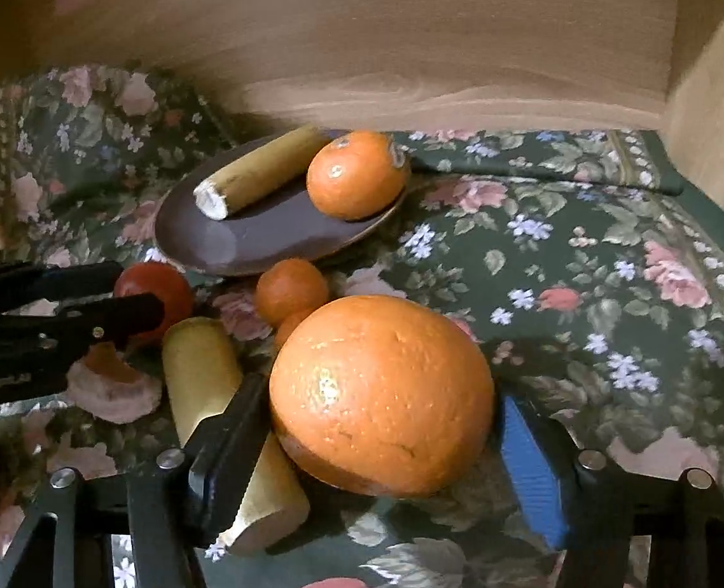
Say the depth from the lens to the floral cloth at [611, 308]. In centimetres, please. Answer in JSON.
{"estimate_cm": 18.0}
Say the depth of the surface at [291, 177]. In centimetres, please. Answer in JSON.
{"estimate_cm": 29.5}
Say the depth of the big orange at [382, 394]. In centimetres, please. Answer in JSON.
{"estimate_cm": 8.6}
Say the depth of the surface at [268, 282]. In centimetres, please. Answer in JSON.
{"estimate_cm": 18.6}
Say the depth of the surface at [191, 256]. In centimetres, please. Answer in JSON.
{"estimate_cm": 24.1}
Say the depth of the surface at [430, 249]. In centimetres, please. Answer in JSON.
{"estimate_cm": 23.1}
